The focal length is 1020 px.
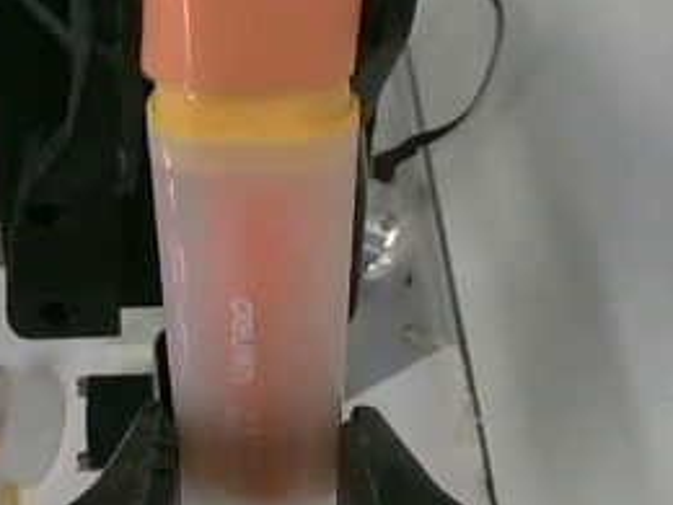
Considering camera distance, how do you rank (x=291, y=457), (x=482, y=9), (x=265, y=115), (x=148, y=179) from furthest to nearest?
(x=482, y=9) → (x=148, y=179) → (x=291, y=457) → (x=265, y=115)

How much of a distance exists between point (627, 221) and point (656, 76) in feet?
0.200

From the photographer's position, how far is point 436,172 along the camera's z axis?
503mm

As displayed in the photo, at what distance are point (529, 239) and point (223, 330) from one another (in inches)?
13.15

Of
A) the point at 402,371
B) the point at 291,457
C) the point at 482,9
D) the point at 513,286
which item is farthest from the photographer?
the point at 482,9

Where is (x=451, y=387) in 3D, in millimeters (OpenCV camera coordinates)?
(50, 59, 449)

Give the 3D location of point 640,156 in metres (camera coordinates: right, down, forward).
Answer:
(0.120, -0.038, 0.411)

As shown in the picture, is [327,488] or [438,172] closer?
[327,488]

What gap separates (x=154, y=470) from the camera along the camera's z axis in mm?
112

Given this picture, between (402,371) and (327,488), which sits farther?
(402,371)

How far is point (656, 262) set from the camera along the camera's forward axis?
39.1 centimetres

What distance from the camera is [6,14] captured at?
0.556 ft

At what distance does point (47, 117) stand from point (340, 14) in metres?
0.091

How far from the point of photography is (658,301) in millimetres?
386

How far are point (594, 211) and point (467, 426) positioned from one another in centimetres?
10.5

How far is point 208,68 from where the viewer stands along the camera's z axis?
10.6cm

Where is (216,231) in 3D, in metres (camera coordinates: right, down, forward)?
(-0.014, -0.002, 0.117)

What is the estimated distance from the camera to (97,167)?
0.532ft

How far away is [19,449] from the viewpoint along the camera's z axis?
71.9 centimetres

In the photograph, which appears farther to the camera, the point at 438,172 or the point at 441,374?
the point at 438,172

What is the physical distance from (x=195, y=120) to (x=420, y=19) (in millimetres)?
455

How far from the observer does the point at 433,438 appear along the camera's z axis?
0.446 m

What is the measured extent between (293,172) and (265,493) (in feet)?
0.150
